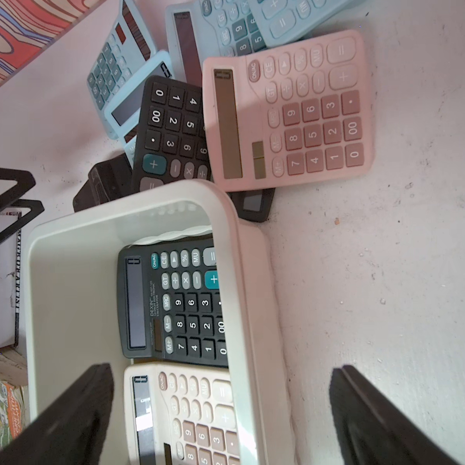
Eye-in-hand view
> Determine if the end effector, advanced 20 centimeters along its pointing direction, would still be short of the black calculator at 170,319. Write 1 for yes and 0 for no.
0
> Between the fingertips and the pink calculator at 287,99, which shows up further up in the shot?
the pink calculator at 287,99
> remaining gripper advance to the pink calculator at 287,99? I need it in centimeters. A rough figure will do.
21 centimeters
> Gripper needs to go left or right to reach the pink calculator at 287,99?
right
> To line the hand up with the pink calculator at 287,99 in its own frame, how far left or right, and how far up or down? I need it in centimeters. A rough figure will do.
5 centimeters right, 8 centimeters up
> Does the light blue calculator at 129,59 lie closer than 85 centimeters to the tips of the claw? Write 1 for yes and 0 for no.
1
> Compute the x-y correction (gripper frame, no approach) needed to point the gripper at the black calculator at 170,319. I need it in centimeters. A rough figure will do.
6 centimeters left, 12 centimeters down
